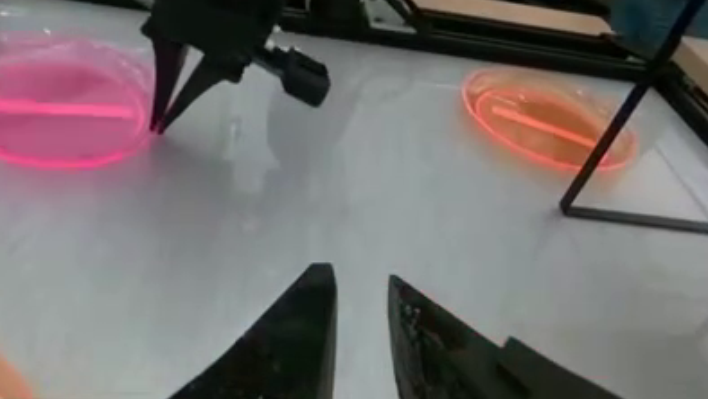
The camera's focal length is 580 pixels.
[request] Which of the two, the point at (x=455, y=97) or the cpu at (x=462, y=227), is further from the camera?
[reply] I'd need a view that shows the cpu, and this one doesn't.
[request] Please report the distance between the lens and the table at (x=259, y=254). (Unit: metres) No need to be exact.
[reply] 0.35 m
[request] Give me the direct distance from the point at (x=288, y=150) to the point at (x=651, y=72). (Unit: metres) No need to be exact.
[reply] 0.24 m
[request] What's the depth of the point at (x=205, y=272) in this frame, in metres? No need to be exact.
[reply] 0.33 m
